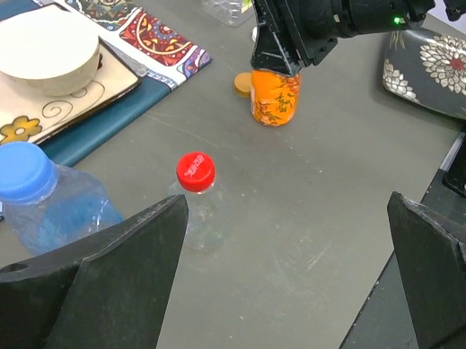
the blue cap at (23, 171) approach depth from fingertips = 1.3 inches
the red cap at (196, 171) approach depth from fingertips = 3.4 inches
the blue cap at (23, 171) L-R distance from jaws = Left by 5.6 inches
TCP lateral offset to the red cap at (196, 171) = Left by 2.8 inches
